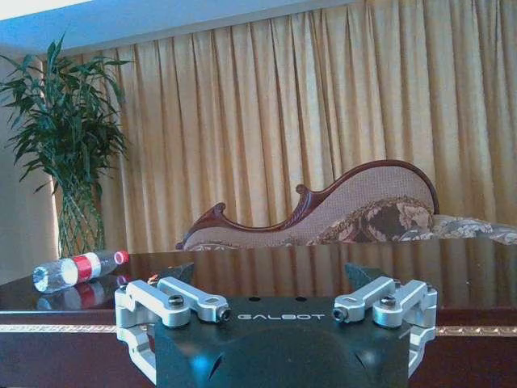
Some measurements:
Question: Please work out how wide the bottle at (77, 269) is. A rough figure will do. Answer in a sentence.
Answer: Edge to edge, the bottle at (77, 269) spans 6 cm.

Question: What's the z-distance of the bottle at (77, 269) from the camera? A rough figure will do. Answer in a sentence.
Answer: The depth of the bottle at (77, 269) is 68 cm.

